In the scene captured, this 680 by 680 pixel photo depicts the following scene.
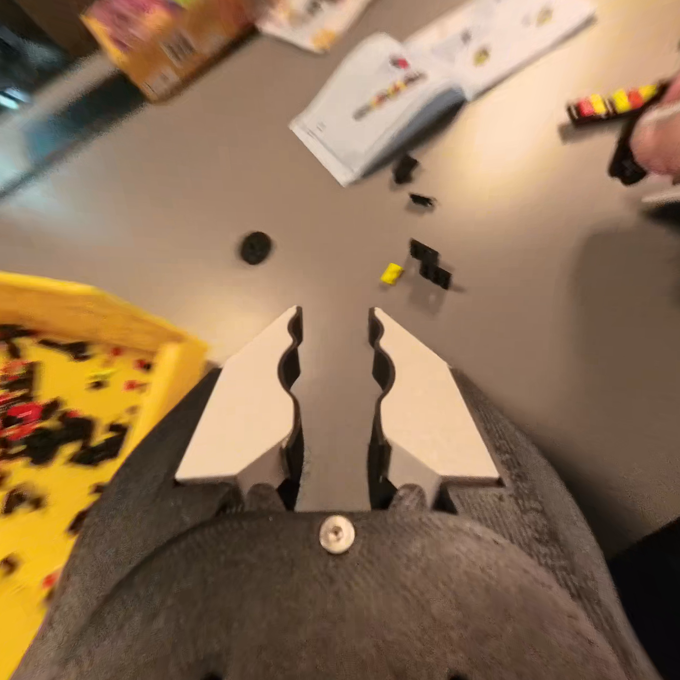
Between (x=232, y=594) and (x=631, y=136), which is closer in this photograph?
(x=232, y=594)

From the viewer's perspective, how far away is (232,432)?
7.2 cm

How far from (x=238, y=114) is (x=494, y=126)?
0.854 feet

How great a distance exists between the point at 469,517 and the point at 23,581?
1.063ft

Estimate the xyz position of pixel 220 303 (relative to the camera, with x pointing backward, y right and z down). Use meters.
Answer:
(-0.245, -0.103, -0.031)

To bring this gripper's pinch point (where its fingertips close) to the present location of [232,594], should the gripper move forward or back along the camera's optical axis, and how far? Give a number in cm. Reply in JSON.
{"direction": "back", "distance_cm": 10.9}

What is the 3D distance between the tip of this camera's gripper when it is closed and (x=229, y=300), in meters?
0.133

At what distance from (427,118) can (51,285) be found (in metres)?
0.288

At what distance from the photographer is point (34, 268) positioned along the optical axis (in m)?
0.309

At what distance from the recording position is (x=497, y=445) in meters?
0.070

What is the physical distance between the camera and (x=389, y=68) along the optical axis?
0.248 meters

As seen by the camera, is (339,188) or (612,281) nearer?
(612,281)

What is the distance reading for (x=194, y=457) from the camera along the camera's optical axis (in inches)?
2.63

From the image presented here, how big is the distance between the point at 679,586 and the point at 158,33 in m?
0.597

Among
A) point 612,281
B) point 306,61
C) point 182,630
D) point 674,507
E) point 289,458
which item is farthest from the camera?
point 306,61

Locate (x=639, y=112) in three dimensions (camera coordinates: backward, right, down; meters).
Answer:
(-0.159, 0.167, -0.127)

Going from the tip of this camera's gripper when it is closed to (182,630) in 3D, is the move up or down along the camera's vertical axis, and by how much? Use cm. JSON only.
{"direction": "down", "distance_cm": 5.6}

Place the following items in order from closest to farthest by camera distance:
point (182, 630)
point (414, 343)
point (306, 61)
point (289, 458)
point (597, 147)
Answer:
point (182, 630)
point (289, 458)
point (414, 343)
point (597, 147)
point (306, 61)

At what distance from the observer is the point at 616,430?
162mm

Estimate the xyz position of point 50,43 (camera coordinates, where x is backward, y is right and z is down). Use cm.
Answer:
(-219.6, -222.8, -228.0)

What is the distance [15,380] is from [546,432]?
1.385 feet

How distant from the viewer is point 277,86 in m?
0.312

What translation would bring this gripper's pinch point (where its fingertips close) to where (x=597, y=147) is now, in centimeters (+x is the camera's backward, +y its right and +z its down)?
(-6.2, 19.3, -12.9)

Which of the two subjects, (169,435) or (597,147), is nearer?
(169,435)

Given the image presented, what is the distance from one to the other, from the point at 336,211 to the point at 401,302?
10.3 centimetres

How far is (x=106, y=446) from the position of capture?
8.61 inches

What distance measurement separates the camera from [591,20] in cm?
24.9
